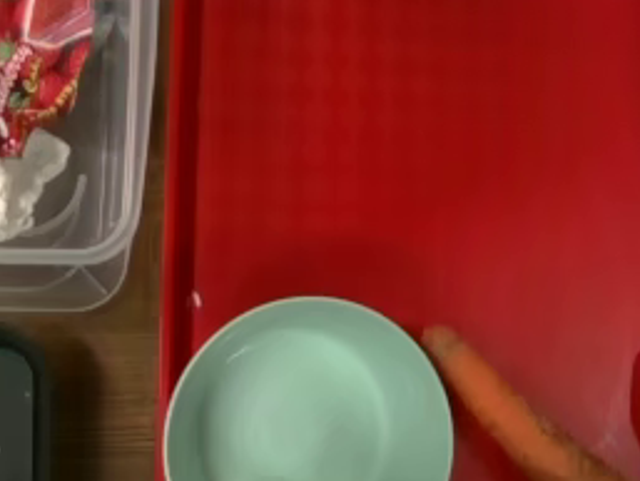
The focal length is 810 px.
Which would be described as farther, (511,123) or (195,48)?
(511,123)

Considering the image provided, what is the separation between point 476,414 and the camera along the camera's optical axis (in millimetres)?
376

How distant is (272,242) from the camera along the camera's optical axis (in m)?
0.374

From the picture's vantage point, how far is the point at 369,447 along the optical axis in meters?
0.369

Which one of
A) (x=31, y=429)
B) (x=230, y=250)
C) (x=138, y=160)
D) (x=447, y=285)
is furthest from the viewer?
(x=447, y=285)

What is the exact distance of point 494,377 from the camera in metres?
0.376

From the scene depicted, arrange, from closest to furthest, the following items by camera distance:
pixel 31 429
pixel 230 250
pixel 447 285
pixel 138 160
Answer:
1. pixel 138 160
2. pixel 31 429
3. pixel 230 250
4. pixel 447 285

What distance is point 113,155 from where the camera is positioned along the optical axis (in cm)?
35.3

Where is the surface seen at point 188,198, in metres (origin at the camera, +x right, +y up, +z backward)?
(-0.060, 0.019, -0.366)

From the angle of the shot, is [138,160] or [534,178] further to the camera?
[534,178]

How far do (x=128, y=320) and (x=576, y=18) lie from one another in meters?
0.274

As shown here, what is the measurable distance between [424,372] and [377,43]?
0.532 feet

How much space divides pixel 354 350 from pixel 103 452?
4.73 inches

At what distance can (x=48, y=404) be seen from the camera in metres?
0.334

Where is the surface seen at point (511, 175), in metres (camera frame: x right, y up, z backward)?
(0.095, 0.032, -0.409)

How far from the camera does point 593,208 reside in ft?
1.375

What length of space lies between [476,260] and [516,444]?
90mm

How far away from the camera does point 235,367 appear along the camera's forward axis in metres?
0.357

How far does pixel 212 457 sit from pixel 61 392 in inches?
2.84

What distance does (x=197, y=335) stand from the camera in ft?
1.182

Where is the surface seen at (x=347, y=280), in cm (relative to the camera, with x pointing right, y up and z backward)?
(1.3, -1.9, -38.1)

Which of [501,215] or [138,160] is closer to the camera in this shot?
[138,160]

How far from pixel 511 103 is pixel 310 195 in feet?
0.381
